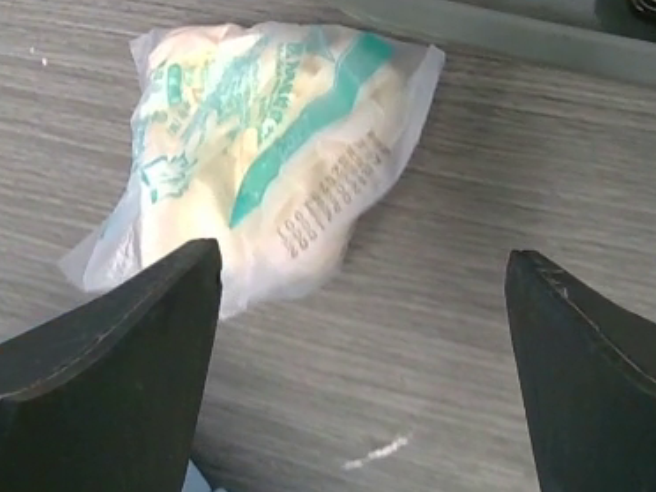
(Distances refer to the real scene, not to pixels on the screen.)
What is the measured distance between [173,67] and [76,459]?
149 millimetres

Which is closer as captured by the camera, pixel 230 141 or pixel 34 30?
pixel 230 141

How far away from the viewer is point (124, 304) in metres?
0.111

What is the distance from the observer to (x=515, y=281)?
14.2cm

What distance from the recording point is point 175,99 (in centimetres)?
20.7

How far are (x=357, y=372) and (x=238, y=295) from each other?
5.1 centimetres

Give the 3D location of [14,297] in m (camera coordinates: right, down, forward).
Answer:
(-0.112, 0.018, 0.257)

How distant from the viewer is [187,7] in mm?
227

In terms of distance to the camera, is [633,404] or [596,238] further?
[596,238]

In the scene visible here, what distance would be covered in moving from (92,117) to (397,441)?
0.489 ft

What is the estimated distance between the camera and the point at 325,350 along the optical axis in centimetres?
22.5

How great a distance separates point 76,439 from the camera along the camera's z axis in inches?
3.35

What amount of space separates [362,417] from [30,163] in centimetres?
14.6

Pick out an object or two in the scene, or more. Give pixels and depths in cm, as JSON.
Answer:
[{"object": "white-green plastic packet", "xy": [256, 141], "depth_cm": 19.5}]

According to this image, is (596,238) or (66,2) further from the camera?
(66,2)

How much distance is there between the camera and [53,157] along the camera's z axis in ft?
0.810

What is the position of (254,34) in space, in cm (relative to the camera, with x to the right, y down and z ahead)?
(-2.1, -6.2, 20.0)

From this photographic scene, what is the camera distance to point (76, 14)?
0.239 meters
